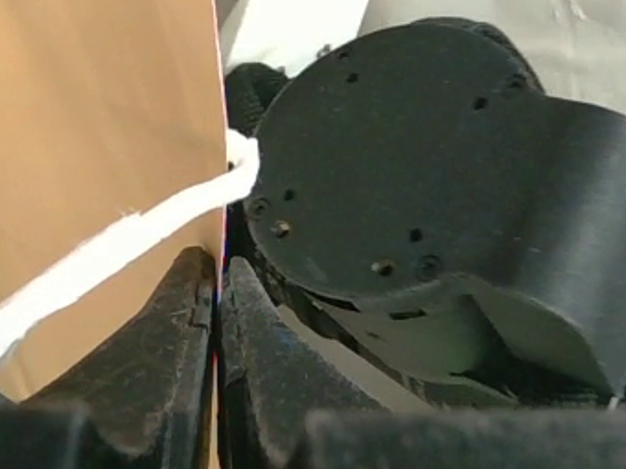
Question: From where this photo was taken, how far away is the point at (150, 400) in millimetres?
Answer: 81

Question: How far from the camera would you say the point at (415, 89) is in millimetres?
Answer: 147

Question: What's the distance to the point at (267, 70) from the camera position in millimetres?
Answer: 222

